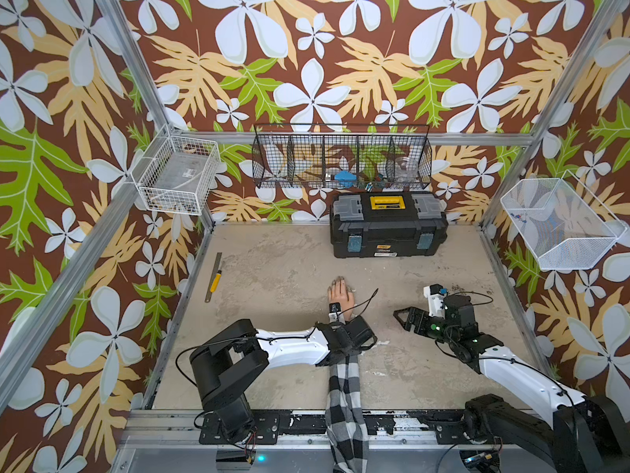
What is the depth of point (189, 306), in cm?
99.6
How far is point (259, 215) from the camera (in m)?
1.25
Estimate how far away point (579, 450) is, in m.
0.40
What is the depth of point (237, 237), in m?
1.20
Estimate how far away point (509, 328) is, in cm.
94.5
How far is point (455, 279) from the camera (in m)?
1.07
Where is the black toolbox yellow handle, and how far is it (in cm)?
(392, 223), 99.0 cm
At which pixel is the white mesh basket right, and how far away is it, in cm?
(565, 226), 83.1 cm
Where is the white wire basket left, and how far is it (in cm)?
(175, 174), 86.8 cm
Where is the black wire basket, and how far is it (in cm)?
(368, 156), 99.5 cm
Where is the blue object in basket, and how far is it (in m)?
(343, 177), 0.962 m
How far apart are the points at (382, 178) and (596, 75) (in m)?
0.60
